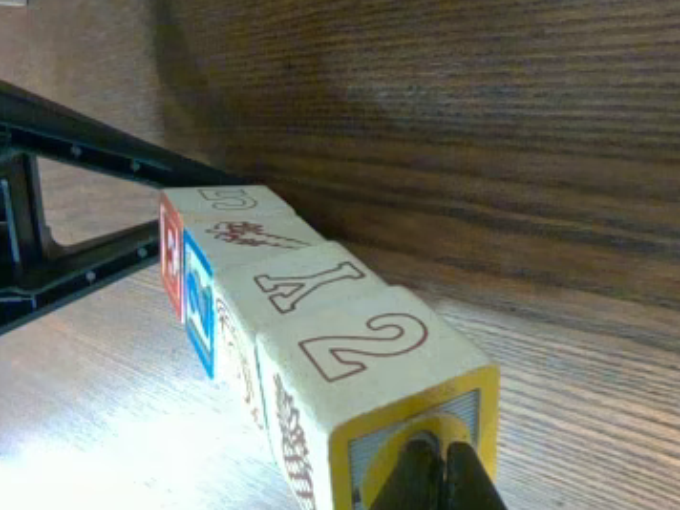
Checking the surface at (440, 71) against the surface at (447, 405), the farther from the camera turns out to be the surface at (440, 71).
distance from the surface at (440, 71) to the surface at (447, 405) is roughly 0.081 m
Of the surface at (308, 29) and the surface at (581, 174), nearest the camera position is the surface at (581, 174).
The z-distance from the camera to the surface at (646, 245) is 0.112 m.
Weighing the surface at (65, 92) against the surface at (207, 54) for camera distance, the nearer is the surface at (207, 54).
